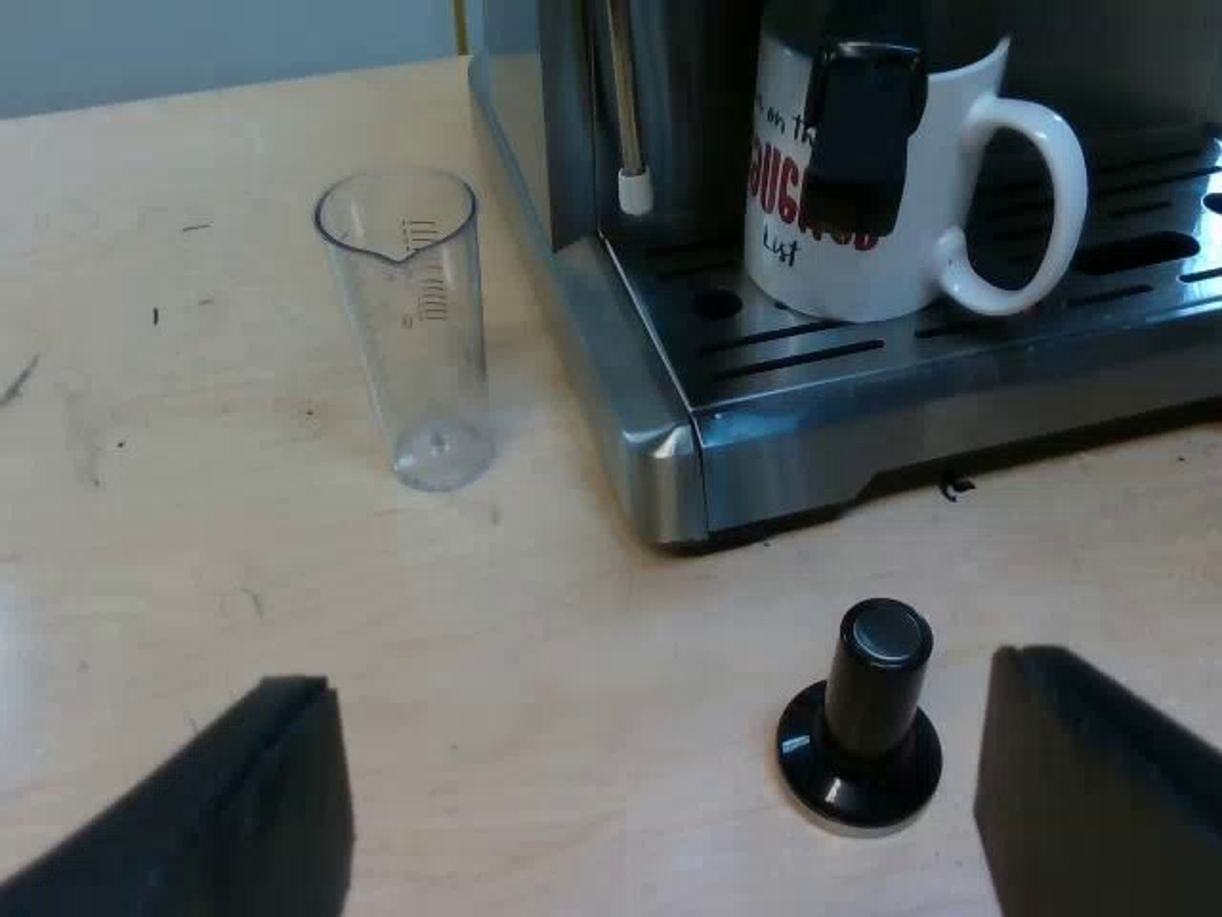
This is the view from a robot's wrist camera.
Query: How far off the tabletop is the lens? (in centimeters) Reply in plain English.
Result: It's 31.9 cm up.
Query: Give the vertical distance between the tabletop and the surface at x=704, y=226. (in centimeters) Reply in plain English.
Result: Its height is 5.8 cm.
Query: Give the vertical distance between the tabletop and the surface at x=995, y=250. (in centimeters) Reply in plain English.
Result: It's 5.6 cm up.
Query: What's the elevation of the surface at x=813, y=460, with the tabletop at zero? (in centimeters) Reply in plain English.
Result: Its height is 3.8 cm.
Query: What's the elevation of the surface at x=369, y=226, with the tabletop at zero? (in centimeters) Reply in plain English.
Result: It's 9.7 cm up.
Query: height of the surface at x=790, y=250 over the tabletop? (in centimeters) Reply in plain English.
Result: Its height is 8.1 cm.
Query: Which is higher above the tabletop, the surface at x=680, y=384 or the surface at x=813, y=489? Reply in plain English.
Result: It's the surface at x=680, y=384.
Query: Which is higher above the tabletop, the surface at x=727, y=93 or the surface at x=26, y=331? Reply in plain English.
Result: It's the surface at x=727, y=93.
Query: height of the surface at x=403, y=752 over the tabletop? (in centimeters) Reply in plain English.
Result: Its height is 0.0 cm.
